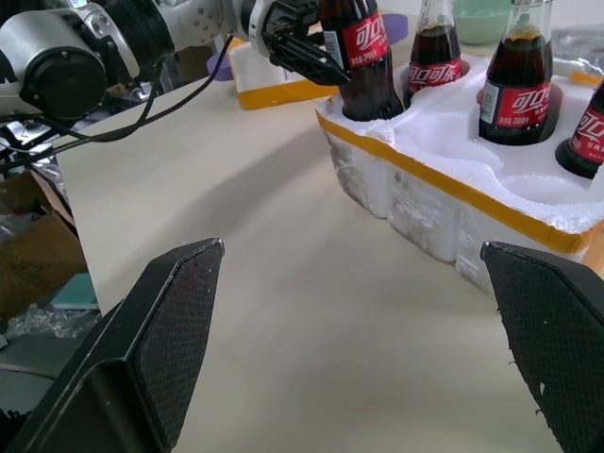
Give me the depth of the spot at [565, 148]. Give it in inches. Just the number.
11.1
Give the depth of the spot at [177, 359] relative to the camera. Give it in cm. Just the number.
7.0
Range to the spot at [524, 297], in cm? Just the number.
8.2
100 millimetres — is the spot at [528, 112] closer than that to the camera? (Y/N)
N
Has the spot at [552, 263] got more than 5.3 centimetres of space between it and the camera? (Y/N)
Y
